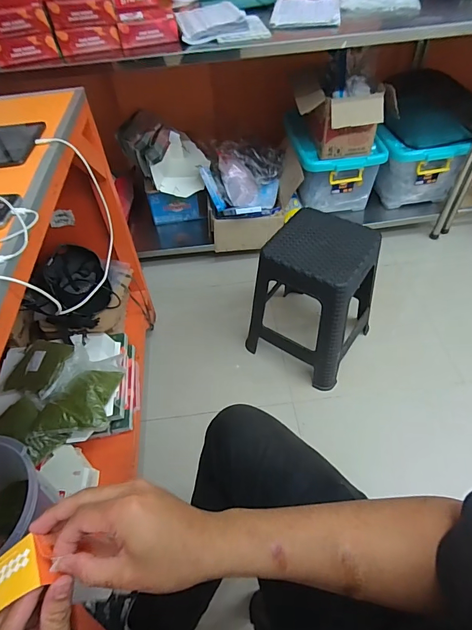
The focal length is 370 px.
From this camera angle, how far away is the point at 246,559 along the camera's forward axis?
0.965ft

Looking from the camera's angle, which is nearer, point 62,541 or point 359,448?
point 62,541

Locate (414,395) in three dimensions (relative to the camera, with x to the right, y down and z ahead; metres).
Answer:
(0.596, 0.270, 1.244)

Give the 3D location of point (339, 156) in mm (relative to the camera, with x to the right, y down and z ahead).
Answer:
(409, -623, 1461)

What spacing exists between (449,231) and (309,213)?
0.903 m

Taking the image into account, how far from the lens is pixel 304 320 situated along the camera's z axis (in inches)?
59.54

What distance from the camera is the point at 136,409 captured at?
1.063m

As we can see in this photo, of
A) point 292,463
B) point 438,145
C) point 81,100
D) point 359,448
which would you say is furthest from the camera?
point 438,145

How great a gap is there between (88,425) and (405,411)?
0.965 m

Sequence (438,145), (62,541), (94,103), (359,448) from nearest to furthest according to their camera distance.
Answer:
(62,541)
(359,448)
(438,145)
(94,103)

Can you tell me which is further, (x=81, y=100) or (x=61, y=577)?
(x=81, y=100)

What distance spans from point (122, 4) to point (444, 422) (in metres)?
1.878

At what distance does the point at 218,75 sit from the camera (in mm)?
1678

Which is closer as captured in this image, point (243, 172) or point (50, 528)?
point (50, 528)

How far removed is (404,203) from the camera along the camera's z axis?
1.649 meters

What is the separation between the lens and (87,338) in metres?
1.131

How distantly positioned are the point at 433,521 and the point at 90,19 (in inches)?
54.43

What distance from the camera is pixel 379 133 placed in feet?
4.857

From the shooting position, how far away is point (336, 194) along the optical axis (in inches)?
65.29

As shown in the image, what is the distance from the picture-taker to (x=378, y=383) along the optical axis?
1.296m

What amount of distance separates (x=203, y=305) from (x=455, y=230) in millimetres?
1218

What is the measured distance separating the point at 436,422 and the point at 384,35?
1263 mm

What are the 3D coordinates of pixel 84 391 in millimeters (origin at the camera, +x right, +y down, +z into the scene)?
(-380, 190, 932)
